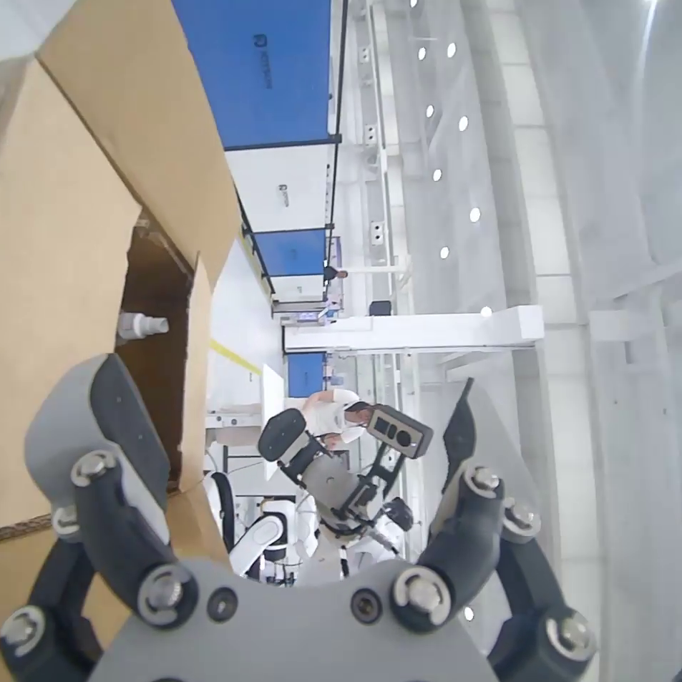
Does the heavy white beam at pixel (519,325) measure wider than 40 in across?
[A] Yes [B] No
[B]
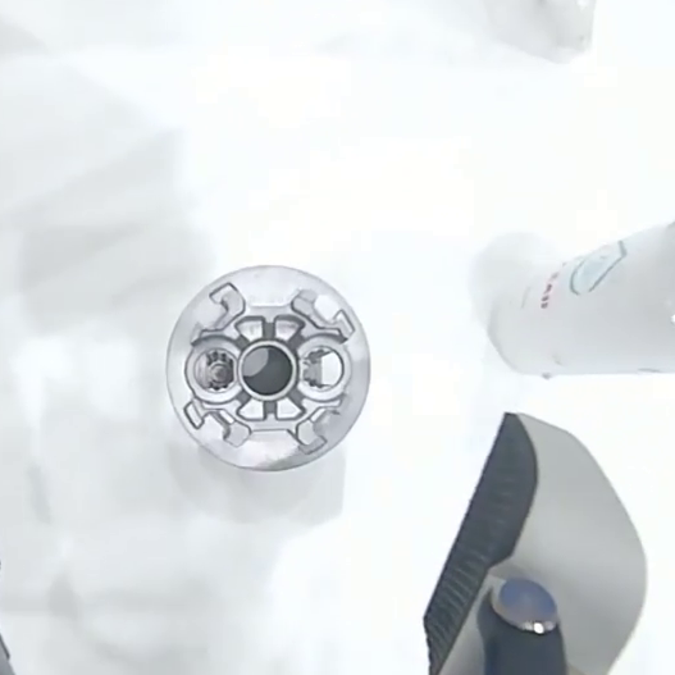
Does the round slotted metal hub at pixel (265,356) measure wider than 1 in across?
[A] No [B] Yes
[B]
